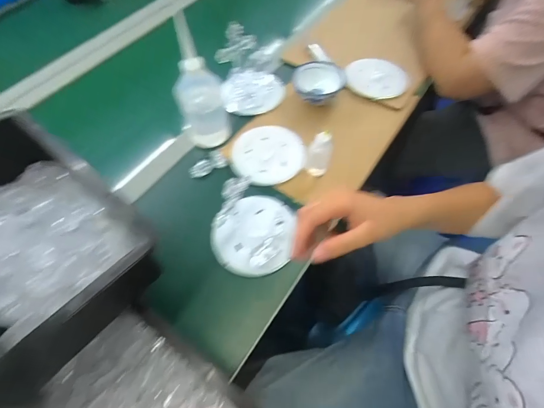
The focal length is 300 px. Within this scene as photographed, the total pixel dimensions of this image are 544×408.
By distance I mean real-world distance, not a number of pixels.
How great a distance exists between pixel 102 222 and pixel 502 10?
0.935m

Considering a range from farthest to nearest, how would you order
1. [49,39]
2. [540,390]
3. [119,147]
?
[49,39], [119,147], [540,390]

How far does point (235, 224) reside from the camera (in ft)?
1.555

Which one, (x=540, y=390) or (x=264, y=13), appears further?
(x=264, y=13)

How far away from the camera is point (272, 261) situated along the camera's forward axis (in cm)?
44.1

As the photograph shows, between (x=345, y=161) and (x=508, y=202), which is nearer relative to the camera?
(x=508, y=202)

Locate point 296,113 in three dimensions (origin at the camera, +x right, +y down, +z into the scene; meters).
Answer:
(0.049, -0.183, 0.602)

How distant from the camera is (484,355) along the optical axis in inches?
11.80

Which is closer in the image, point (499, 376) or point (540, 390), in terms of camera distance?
point (540, 390)

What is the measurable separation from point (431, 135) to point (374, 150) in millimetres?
228

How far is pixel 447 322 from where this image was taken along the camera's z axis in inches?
17.57

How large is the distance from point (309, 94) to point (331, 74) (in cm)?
7.3

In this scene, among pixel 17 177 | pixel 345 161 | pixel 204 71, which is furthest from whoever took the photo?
pixel 345 161

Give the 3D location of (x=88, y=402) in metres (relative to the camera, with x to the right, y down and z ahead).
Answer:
(-0.207, 0.224, 0.337)

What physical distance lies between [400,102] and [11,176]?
0.662 metres

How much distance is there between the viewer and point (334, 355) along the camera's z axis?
51.8 cm

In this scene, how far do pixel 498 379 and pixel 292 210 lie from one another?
0.313 meters

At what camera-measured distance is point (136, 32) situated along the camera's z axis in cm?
87.7

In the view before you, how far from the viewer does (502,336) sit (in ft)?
0.941

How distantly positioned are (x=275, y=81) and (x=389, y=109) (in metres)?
0.243

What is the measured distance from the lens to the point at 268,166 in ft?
1.742

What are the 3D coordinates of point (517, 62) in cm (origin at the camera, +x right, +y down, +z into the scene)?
(44.0, -25.3, 53.5)

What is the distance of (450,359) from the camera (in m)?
0.429
